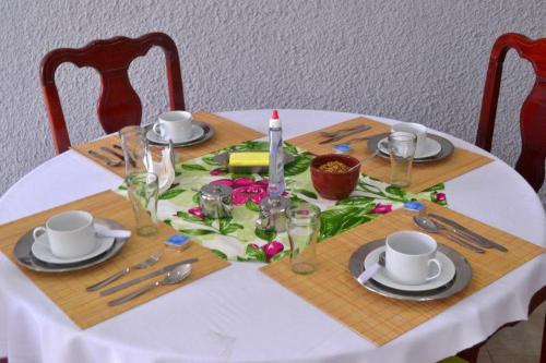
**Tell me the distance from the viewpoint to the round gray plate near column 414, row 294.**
Looks like 184cm.

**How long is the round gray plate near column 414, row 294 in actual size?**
Around 21cm long.

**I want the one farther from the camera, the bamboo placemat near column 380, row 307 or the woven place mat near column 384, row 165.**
The woven place mat is further.

